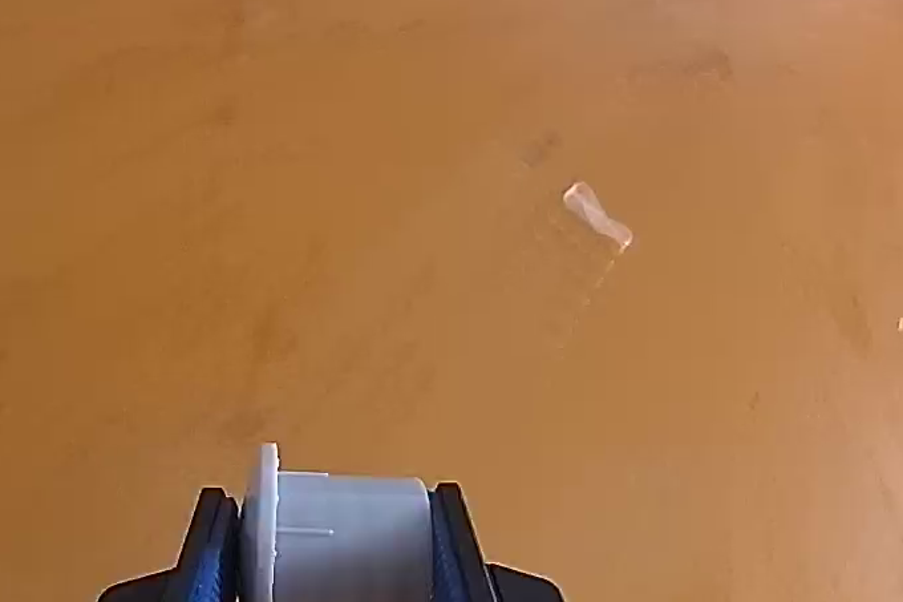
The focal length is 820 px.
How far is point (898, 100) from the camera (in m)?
0.295
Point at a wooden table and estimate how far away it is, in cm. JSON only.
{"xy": [65, 287], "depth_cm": 22.3}
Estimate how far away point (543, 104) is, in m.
0.270
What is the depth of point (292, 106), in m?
0.262
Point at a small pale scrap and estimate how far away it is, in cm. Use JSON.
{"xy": [596, 217], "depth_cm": 24.6}
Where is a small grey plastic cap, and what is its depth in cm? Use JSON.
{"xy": [337, 573], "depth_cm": 10.0}
